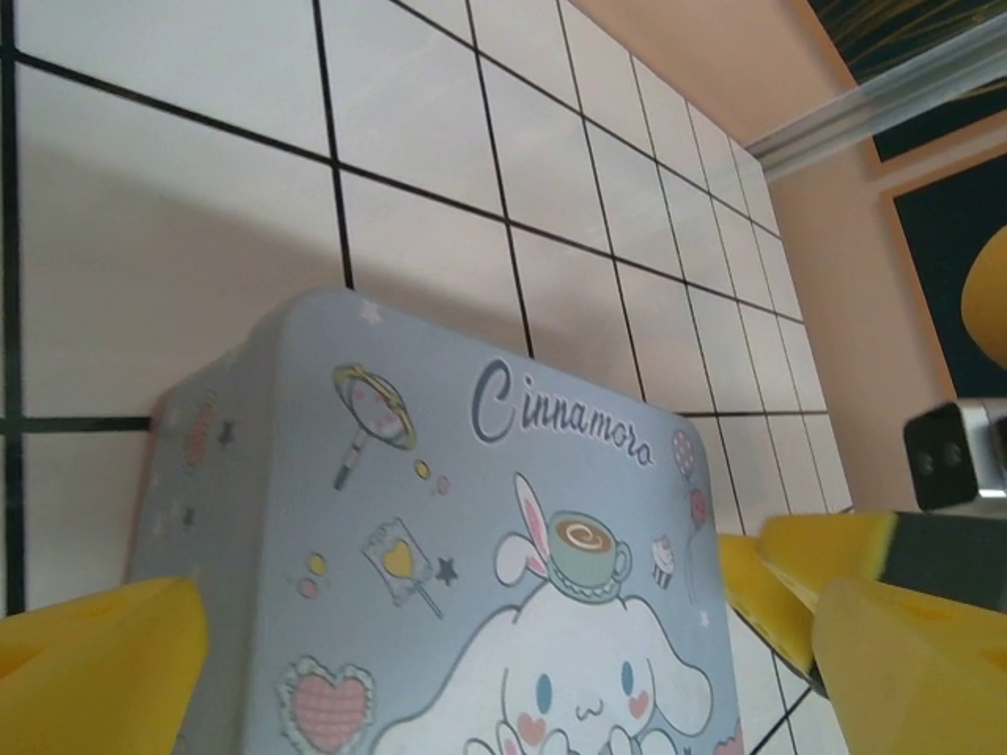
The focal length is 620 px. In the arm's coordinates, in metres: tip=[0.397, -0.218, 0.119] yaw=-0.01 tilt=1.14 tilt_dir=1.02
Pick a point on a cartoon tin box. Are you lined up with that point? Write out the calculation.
Cartoon tin box: pixel (446, 543)
Going straight down, the gripper lands at: (381, 617)
Error right in the picture ≈ 0.015 m
Error up in the picture ≈ 0.015 m
Picture right, in the arm's axes = (cos(yaw), sin(yaw)) = (cos(-0.01), sin(-0.01)) = (1.000, -0.010)
Picture up, in the arm's axes = (-sin(yaw), cos(yaw)) = (0.010, 1.000)
Move = error right × picture right + error up × picture up = 0.015 × (1.000, -0.010) + 0.015 × (0.010, 1.000) = (0.015, 0.015) m
Target = tip + move = (0.397, -0.218) + (0.015, 0.015) = (0.412, -0.203) m
Length of the move = √(0.015² + 0.015²) = 0.021 m
Lined up (within 0.02 m)? 0.021 ≥ 0.02, so no
